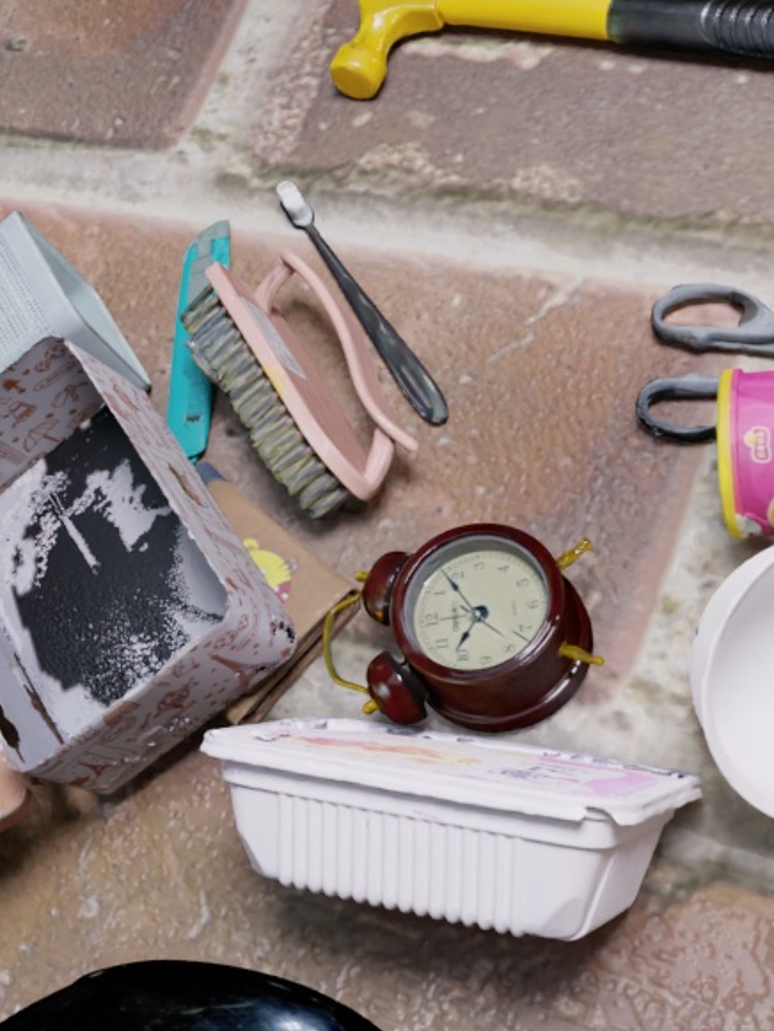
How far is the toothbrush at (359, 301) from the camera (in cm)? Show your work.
Edges: (281, 182), (443, 424)
True size across the view ≈ 14.9 cm
Size in the image = sqrt((443 - 281)^2 + (424 - 182)^2) = 291 px
Focal length ≈ 1630 px
Distance from the camera = focal length * true size / size in the image = 1630 * 14.9 / 291 = 83.5 cm
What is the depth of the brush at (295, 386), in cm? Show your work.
Edges: (213, 261), (374, 497)
True size across the view ≈ 13.8 cm
Size in the image = sqrt((374 - 213)^2 + (497 - 261)^2) = 286 px
Distance from the camera = focal length * true size / size in the image = 1630 * 13.8 / 286 = 78.7 cm
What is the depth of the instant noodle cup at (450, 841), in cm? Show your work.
Edges: (201, 744), (669, 823)
True size across the view ≈ 18.8 cm
Size in the image = sqrt((669 - 201)^2 + (823 - 744)^2) = 475 px
Distance from the camera = focal length * true size / size in the image = 1630 * 18.8 / 475 = 64.5 cm
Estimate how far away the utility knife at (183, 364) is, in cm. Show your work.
Edges: (216, 222), (188, 458)
True size across the view ≈ 12.6 cm
Size in the image = sqrt((216 - 188)^2 + (458 - 222)^2) = 238 px
Distance from the camera = focal length * true size / size in the image = 1630 * 12.6 / 238 = 86.3 cm
